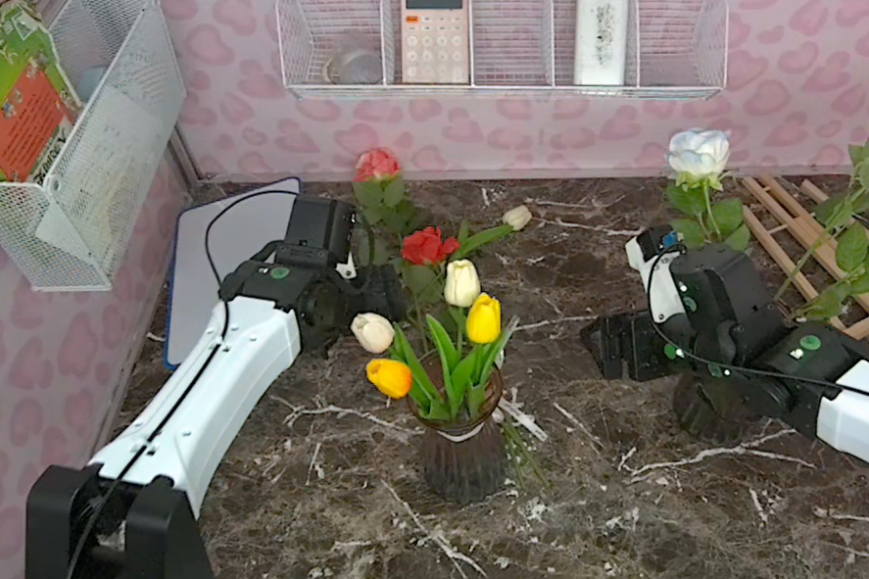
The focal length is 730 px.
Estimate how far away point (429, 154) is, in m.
1.240
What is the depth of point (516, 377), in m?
0.991
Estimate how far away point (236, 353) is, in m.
0.540
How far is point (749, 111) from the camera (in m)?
1.180
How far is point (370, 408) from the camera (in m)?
0.966
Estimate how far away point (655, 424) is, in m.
0.946
